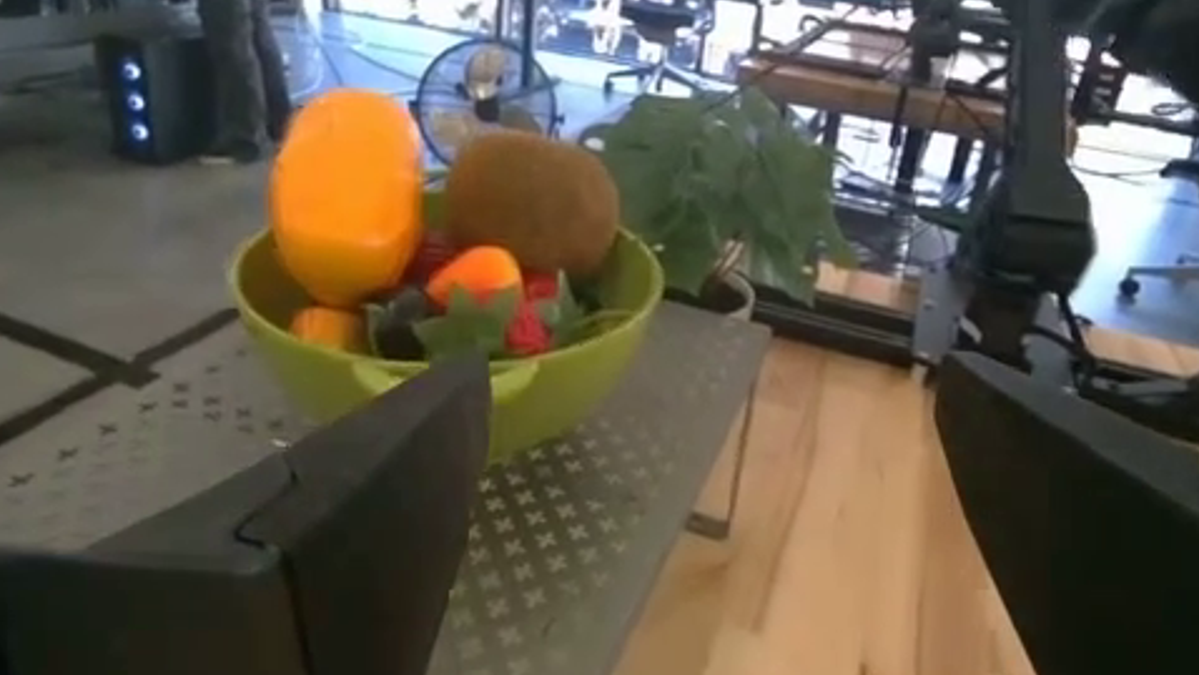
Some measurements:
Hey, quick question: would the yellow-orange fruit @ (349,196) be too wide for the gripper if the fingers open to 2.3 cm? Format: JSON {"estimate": true}
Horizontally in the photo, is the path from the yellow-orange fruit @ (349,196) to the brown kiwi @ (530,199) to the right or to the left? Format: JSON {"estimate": "right"}
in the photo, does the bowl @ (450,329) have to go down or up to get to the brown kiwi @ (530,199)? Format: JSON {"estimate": "up"}
